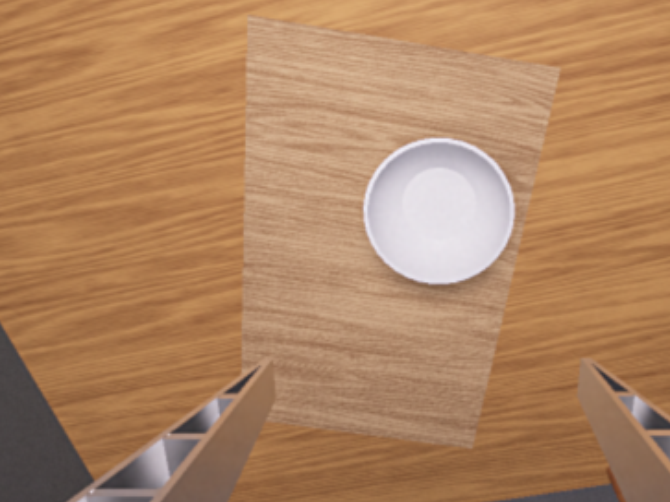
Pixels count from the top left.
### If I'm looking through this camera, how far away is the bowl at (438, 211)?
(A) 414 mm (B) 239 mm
A

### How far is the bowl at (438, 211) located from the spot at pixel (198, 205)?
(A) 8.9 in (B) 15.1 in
A

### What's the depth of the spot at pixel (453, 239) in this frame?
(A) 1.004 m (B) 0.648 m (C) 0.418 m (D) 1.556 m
C

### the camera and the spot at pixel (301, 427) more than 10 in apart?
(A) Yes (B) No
A

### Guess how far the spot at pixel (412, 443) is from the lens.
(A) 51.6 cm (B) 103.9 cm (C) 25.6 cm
A

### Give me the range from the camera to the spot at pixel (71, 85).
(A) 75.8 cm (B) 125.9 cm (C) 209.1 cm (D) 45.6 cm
D

